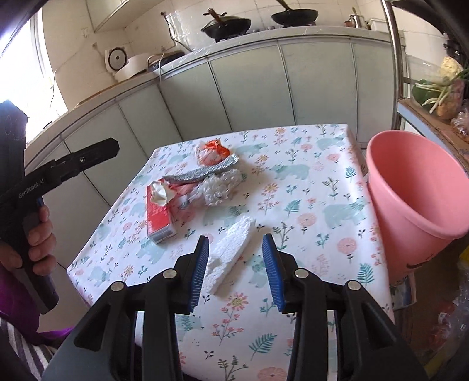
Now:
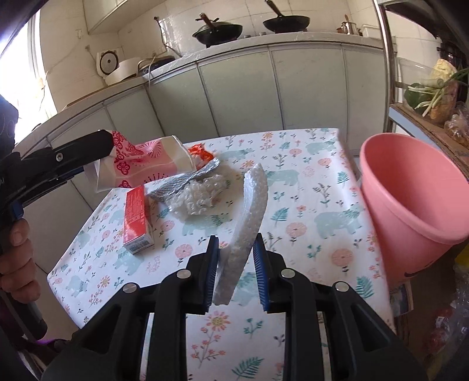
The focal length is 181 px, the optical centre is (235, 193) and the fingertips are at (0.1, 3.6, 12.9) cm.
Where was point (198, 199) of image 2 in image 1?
[215, 192]
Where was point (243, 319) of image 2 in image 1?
[260, 299]
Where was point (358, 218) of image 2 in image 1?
[363, 211]
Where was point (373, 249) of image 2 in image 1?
[375, 239]
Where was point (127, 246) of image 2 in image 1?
[152, 236]
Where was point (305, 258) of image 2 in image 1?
[314, 245]
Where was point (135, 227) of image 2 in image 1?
[159, 219]
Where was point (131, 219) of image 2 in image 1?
[154, 212]
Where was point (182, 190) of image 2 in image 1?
[201, 183]
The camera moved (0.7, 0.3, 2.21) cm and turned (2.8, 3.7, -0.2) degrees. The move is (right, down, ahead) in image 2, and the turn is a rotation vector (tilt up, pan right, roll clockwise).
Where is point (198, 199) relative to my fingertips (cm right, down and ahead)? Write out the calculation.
In image 1: (215, 192)
Lens distortion: small
Corrected for the turn = (215, 192) rotated by (-2.8, -3.7, 0.2) degrees = (203, 201)
Shift in x = 203 - 198 = 5 px, too small to triangulate
Depth by eye ≈ 22.7 cm
Right of the camera = (x - centre x) · depth / focal length = (198 - 235) · 22.7 / 181 = -4.6 cm
Down from the camera = (y - centre y) · depth / focal length = (199 - 193) · 22.7 / 181 = 0.8 cm
Offset = (right, down, depth) - fingertips = (-4.6, 0.8, 22.7) - (0.1, 3.6, 12.9) = (-4.7, -2.8, 9.8) cm
Between the fingers? no
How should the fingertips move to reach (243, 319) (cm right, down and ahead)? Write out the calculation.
In image 1: (260, 299)
Lens distortion: too large to triangulate
Depth by eye ≈ 12.8 cm
Right of the camera ≈ 0.7 cm
Down from the camera ≈ 10.8 cm
Offset = (right, down, depth) - fingertips = (0.7, 10.8, 12.8) - (0.1, 3.6, 12.9) = (0.6, 7.2, -0.1) cm
Between the fingers? no
